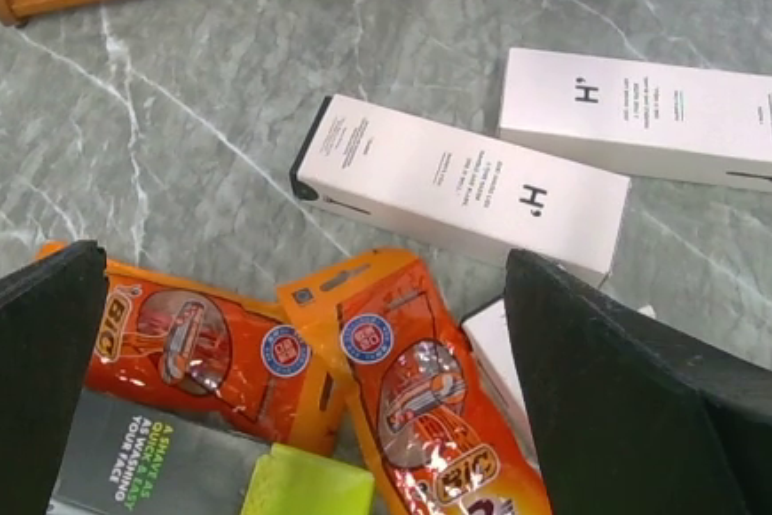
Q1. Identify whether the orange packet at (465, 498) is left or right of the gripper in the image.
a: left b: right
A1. b

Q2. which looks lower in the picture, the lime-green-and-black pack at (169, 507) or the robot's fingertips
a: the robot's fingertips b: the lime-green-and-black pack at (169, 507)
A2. b

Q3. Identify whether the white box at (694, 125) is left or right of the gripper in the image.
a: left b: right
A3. b

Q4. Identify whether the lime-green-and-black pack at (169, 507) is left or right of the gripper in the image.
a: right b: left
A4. b

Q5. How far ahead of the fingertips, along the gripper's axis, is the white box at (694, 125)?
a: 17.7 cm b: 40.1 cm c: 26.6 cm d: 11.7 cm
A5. a

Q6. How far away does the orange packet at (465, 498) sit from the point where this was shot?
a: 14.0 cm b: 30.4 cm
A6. b

